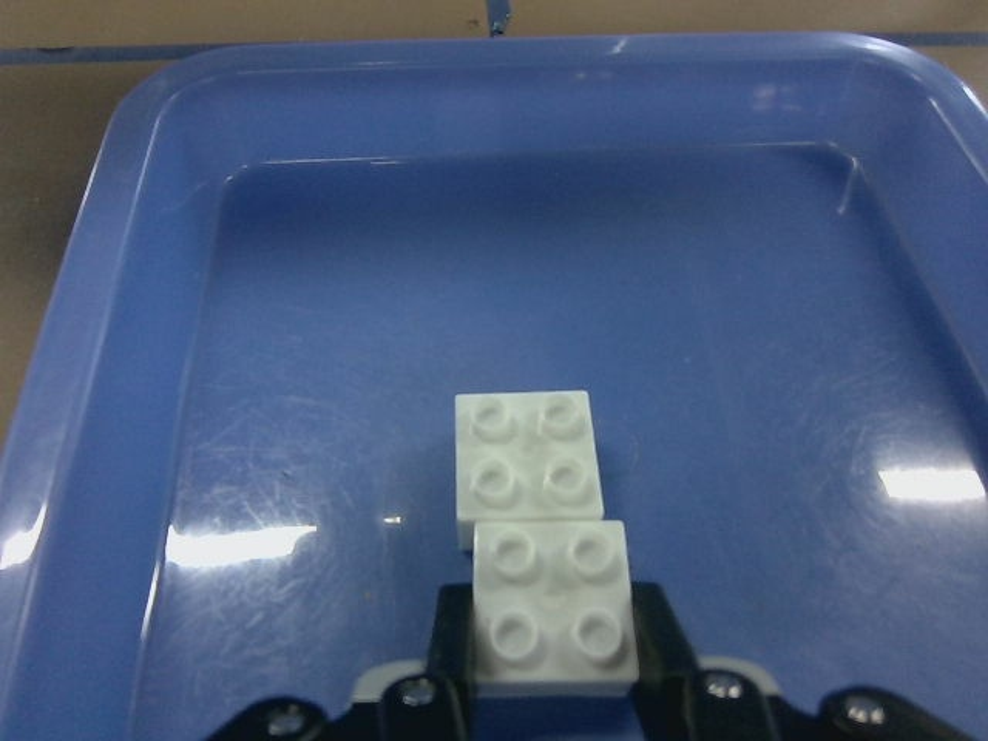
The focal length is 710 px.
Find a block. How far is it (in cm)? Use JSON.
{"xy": [553, 625], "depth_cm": 14.0}
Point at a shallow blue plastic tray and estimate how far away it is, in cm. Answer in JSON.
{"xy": [718, 232], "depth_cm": 23.0}
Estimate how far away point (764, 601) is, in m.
0.164
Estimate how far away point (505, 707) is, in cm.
15.0
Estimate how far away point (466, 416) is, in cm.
16.8
